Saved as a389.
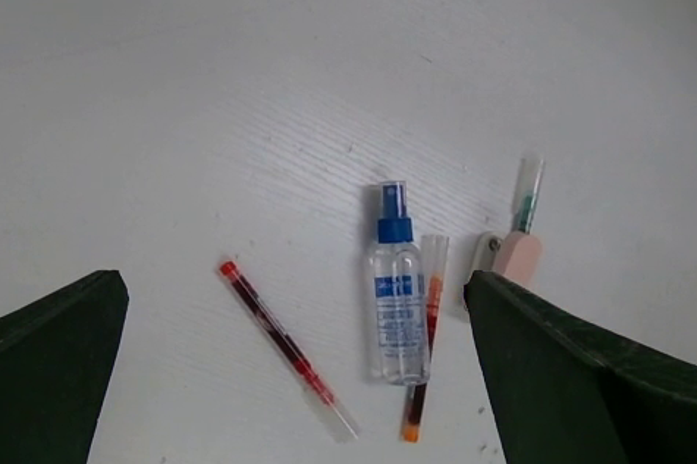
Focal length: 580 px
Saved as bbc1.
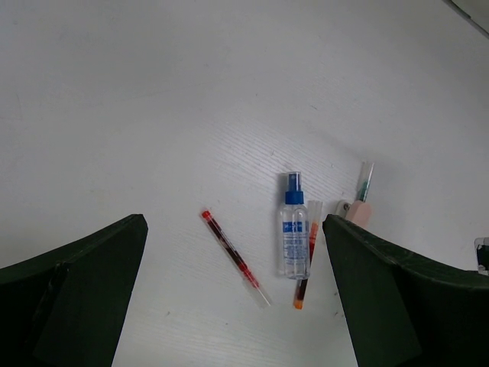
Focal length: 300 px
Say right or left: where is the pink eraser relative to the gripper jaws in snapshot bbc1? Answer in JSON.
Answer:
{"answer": "right"}
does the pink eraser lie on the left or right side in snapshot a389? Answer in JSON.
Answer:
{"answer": "right"}
